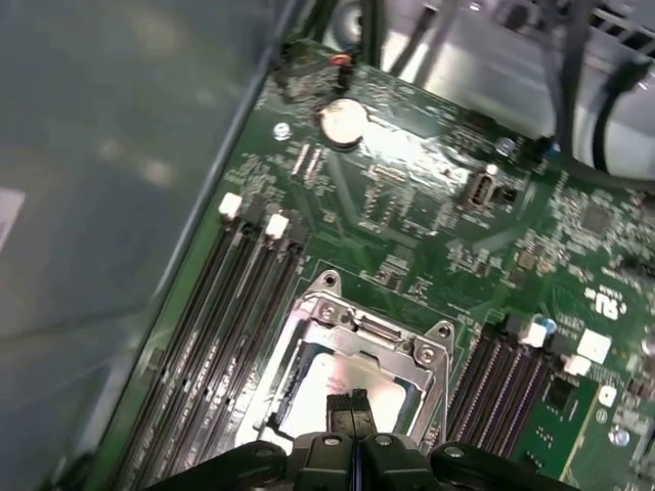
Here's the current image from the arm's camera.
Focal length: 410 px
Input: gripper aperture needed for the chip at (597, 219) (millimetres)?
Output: 12 millimetres
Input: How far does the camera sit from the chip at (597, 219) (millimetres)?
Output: 185 millimetres
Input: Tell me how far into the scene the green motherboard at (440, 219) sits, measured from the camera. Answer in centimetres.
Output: 18.3 centimetres
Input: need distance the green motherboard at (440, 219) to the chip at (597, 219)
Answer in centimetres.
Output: 7.3 centimetres
